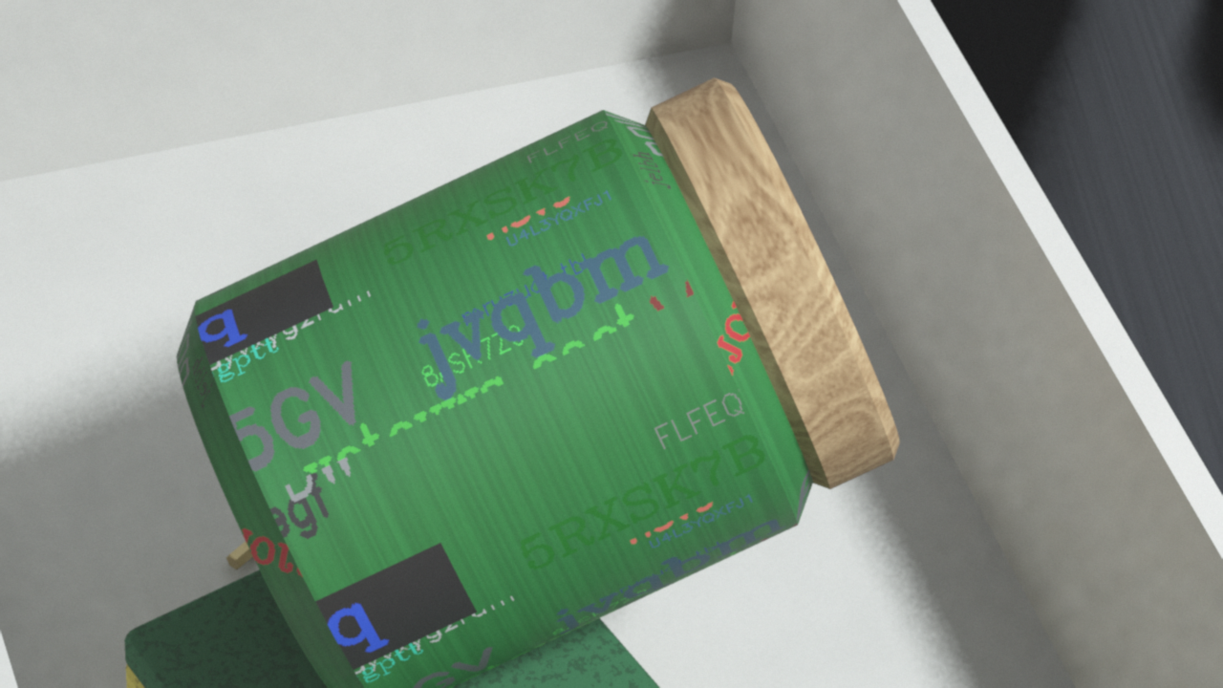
The segment joining pixel (968, 476) and the jar at (532, 394) has a length of 16.4 cm.
Looking through the camera, pixel (968, 476) is about 73.6 cm away.
The straight-line distance between pixel (996, 385) and pixel (532, 574) is 14.0 cm.
The z-distance from the camera to the jar at (532, 394) is 59.3 cm.
The range from the camera to pixel (967, 309) is 71.9 cm.
Pixel (996, 385) lies at roughly 71.3 cm from the camera.
The camera is separated from pixel (257, 269) by 76.6 cm.
